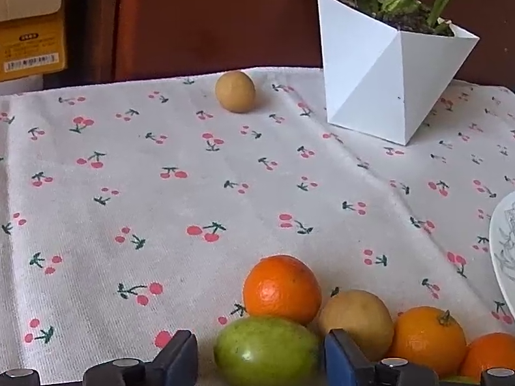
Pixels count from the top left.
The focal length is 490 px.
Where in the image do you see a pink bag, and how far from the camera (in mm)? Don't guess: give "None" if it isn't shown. None
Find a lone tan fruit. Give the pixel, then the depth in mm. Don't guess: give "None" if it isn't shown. <236, 92>, 302 mm
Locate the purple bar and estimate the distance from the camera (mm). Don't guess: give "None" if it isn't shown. None
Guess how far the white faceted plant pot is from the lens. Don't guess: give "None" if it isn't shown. 286 mm
